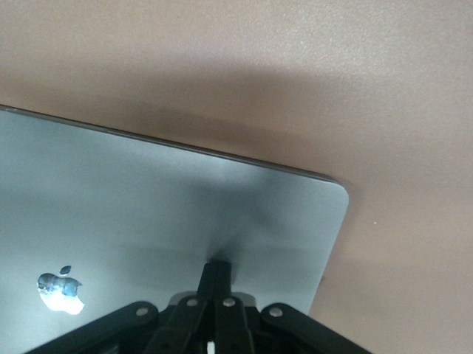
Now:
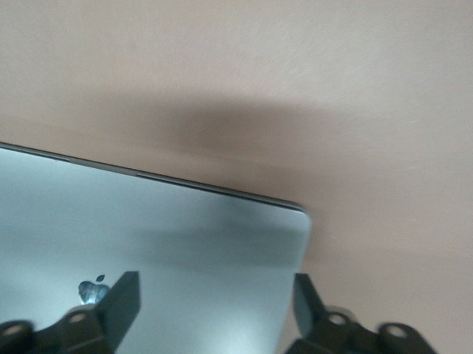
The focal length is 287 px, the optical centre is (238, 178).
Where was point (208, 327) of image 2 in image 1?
hidden
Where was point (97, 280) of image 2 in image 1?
[62, 272]
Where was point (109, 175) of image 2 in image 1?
[72, 131]
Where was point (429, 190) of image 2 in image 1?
out of view
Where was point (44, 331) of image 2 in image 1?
on the gripper
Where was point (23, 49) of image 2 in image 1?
out of view
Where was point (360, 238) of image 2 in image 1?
[412, 222]
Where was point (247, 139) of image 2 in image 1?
[267, 80]
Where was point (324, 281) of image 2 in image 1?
[358, 276]
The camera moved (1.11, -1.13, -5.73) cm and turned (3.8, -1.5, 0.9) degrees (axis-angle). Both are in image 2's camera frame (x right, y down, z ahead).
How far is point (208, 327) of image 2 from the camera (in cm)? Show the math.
Same point in image 1: hidden, so can't triangulate
Estimated depth ≈ 23.6 cm
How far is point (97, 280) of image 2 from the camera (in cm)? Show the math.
Same point in image 1: (62, 272)
Lens distortion: small
With the camera's turn undone = (62, 272) rotated by (-3.8, 1.5, -0.9) degrees = (70, 295)
Parallax in x = 70 - 97 = -27 px
Pixels from centre = 70 - 238 = -168 px
Depth = (focal length · move right - pixels from centre · move ahead) / parallax = (287 · 1.11 - (-168) · (-5.73)) / (-27) = (318.57 - 962.64) / (-27) = -644.07 / (-27) = 23.9 cm
